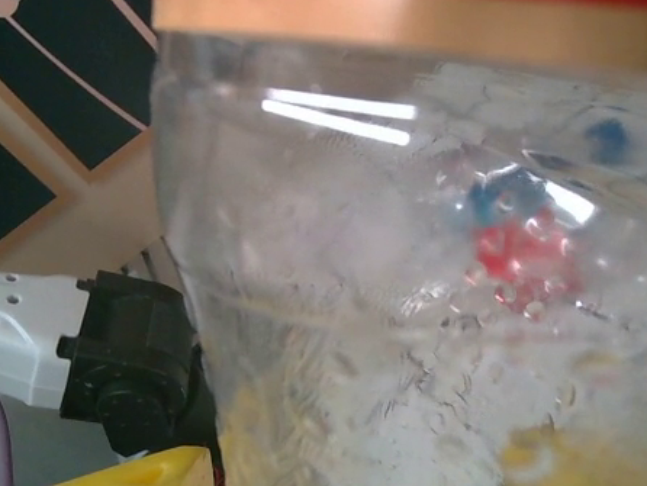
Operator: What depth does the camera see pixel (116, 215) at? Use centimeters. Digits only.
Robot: 64.6
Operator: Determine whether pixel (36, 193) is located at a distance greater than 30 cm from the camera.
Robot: Yes.
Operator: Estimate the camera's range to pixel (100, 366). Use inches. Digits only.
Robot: 12.3
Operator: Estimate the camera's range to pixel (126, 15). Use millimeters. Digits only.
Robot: 562
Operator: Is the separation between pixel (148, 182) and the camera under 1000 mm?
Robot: Yes.
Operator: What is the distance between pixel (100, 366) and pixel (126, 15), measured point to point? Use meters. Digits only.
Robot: 0.387
